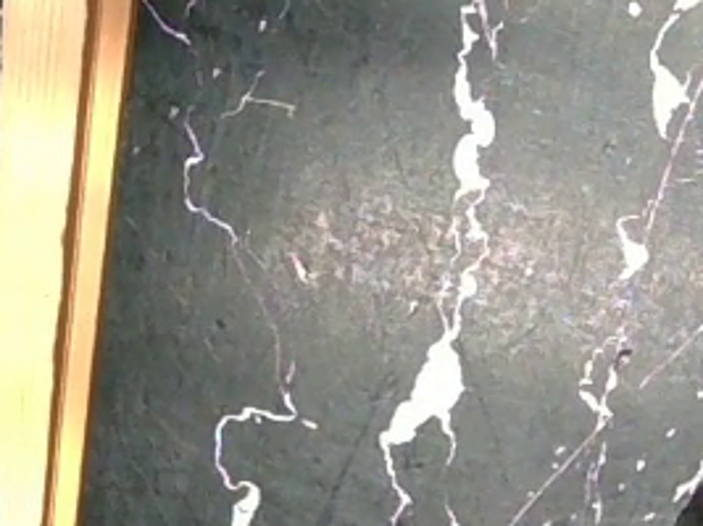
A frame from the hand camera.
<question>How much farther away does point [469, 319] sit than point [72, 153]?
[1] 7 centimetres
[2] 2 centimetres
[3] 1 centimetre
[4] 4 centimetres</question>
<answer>[4] 4 centimetres</answer>
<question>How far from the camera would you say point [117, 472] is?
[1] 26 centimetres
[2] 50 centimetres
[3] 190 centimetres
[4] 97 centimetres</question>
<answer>[1] 26 centimetres</answer>
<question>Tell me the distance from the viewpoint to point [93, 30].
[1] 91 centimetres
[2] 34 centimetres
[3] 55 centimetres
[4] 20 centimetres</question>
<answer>[4] 20 centimetres</answer>
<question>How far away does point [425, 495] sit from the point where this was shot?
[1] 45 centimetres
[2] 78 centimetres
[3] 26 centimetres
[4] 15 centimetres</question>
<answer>[3] 26 centimetres</answer>
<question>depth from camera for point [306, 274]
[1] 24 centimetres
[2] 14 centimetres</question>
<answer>[1] 24 centimetres</answer>
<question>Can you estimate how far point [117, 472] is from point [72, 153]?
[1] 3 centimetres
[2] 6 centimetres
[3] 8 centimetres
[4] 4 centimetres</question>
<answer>[3] 8 centimetres</answer>
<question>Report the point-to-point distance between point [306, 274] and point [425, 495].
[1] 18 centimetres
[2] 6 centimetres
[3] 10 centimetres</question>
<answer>[2] 6 centimetres</answer>
